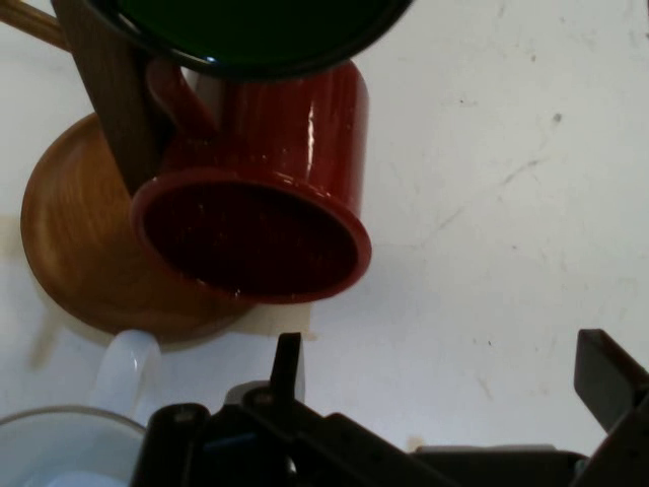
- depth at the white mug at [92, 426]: 22.0cm
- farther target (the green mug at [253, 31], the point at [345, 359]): The point at [345, 359]
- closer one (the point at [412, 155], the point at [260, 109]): The point at [260, 109]
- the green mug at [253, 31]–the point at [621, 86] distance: 33.2cm
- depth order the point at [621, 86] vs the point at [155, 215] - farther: The point at [621, 86]
